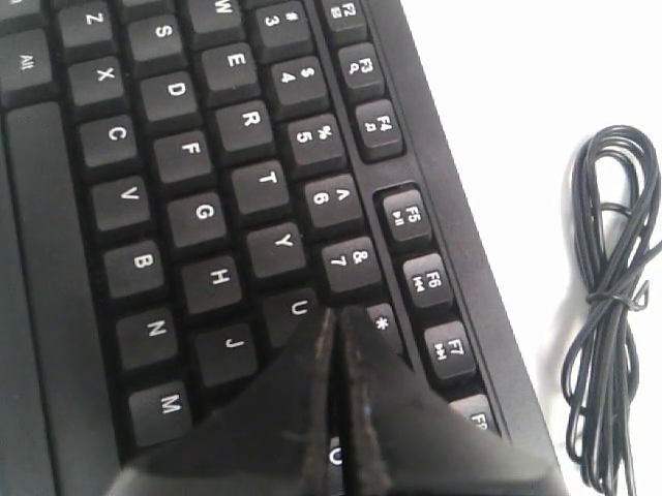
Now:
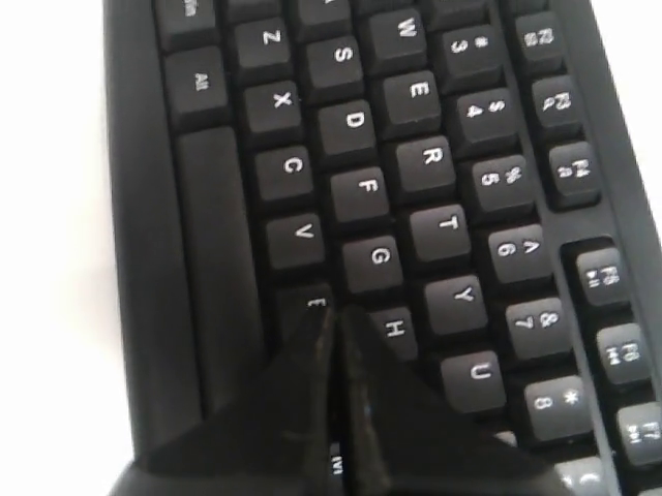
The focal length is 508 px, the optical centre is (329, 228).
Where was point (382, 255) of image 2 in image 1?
[206, 211]
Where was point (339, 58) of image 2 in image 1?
[160, 34]
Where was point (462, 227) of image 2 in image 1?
[281, 181]
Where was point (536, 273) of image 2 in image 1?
[348, 216]
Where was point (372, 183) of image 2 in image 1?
[195, 146]
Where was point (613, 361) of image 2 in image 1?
[419, 288]
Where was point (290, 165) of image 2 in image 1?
[114, 133]
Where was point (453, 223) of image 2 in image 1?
[272, 178]
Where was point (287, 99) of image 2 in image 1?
[110, 73]
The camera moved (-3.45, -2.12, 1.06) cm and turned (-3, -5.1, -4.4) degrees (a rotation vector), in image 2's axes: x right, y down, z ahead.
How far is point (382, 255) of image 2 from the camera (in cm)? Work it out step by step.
In image 1: (206, 211)
Lens distortion: small
Without the rotation = (206, 211) rotated by (3, 5.1, 4.4) degrees = (255, 177)
Shift in x = 255 − 382 = -127 px
Pixels from centre = 255 − 329 = -74 px
Depth = (focal length × move right − pixels from centre × move ahead) / shift = (508 × (-3.45) − (-74) × 1.06) / (-127) = (-1752.6 − (-78.44)) / (-127) = -1674.16 / (-127) = 13.2 cm
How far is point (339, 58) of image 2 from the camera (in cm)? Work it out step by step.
In image 1: (160, 34)
Lens distortion: small
Without the rotation = (160, 34) rotated by (3, 5.1, 4.4) degrees = (222, -3)
Shift in x = 222 − 339 = -117 px
Pixels from centre = 222 − 329 = -107 px
Depth = (focal length × move right − pixels from centre × move ahead) / shift = (508 × (-3.45) − (-107) × 1.06) / (-117) = (-1752.6 − (-113.42)) / (-117) = -1639.18 / (-117) = 14.0 cm
